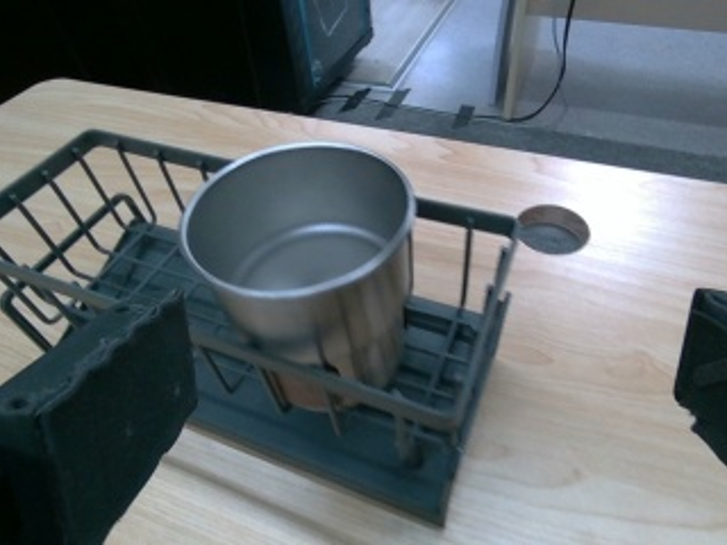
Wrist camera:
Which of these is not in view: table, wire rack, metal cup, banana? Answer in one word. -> Banana
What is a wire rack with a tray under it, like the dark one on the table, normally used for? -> It is normally used for holding washed dishes or other kitchen items while they drain.
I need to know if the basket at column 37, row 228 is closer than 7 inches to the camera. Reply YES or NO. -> NO.
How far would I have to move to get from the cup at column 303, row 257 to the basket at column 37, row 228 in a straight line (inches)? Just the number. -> 5.5
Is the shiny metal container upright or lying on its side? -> It is standing upright.
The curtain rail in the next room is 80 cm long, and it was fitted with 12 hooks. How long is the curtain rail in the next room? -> 80 cm
